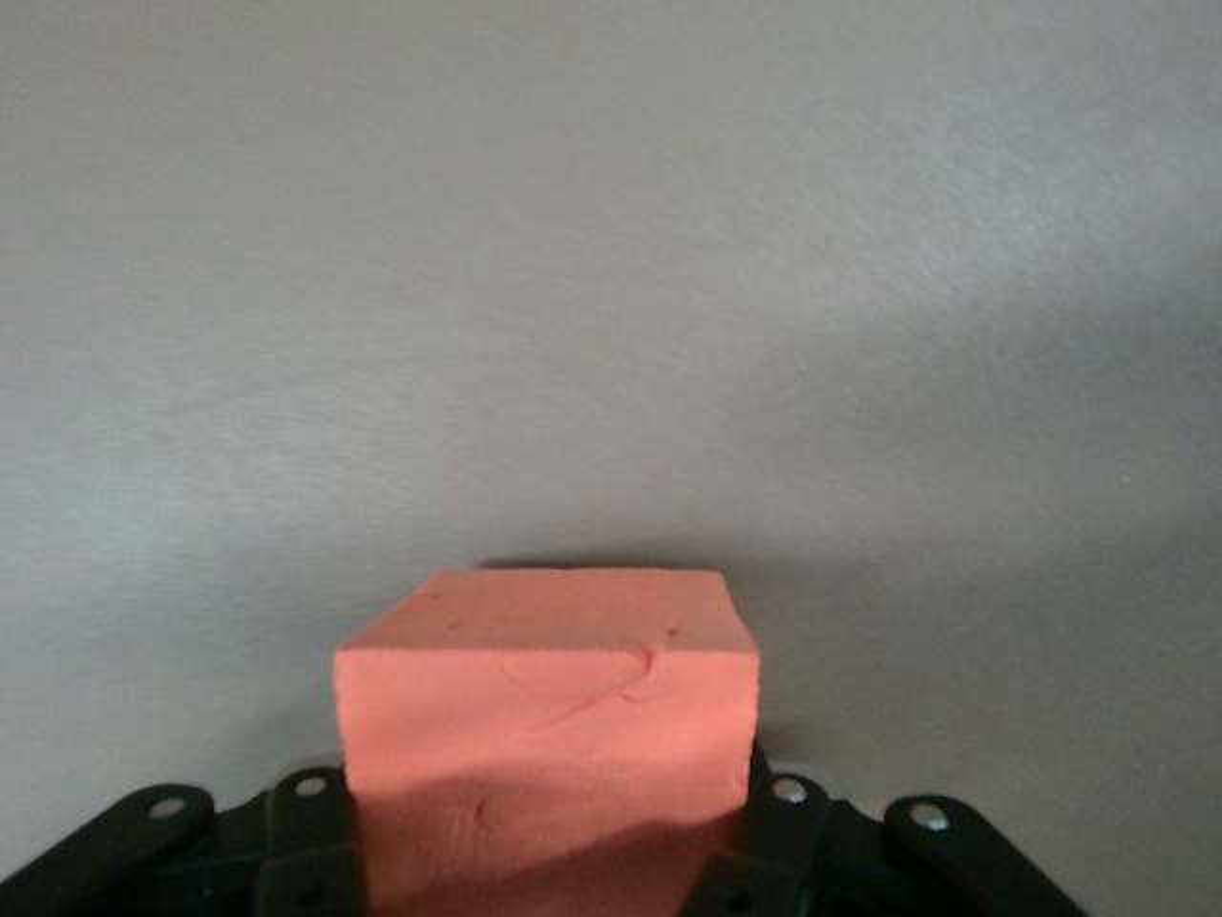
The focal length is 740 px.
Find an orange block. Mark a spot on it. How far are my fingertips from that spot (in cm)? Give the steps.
Where the fingertips would meet: pixel (570, 746), depth ~ 16.4 cm
Orange block: pixel (548, 725), depth ~ 10.6 cm
Forward = object depth - fingertip depth = 10.6 - 16.4 = -5.8 cm
Right of the fingertips ~ 0.1 cm
Down from the fingertips ~ -2.5 cm
Distance = sqrt(forward**2 + right**2 + down**2) = sqrt((-5.8)**2 + 0.1**2 + (-2.5)**2) = 6.3 cm
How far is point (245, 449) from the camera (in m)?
0.17
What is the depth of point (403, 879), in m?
0.11
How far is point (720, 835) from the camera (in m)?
0.11
